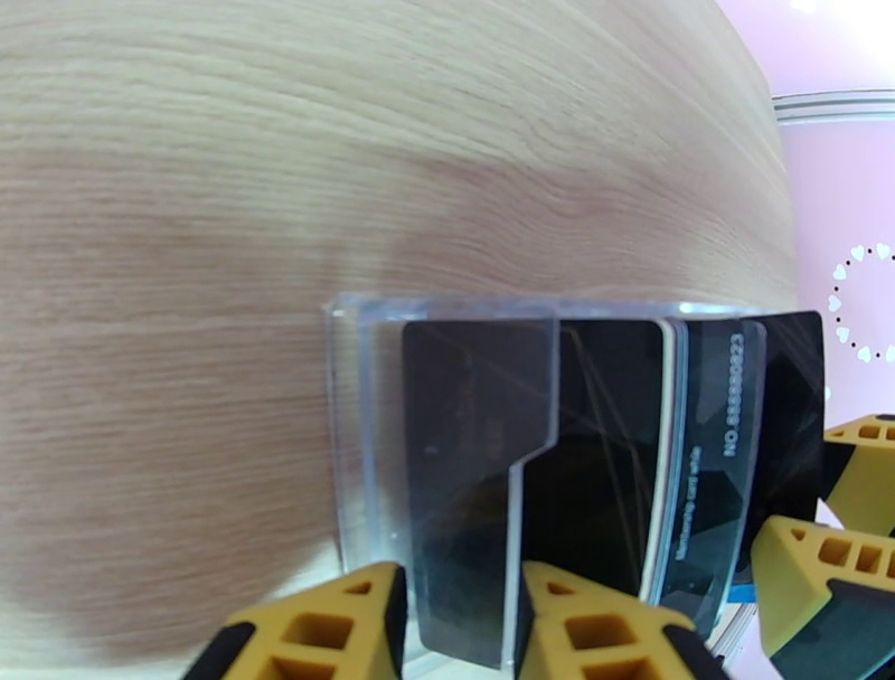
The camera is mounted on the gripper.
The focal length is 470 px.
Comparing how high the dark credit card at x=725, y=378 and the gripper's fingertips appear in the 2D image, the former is higher.
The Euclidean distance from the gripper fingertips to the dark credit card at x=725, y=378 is 71 mm.
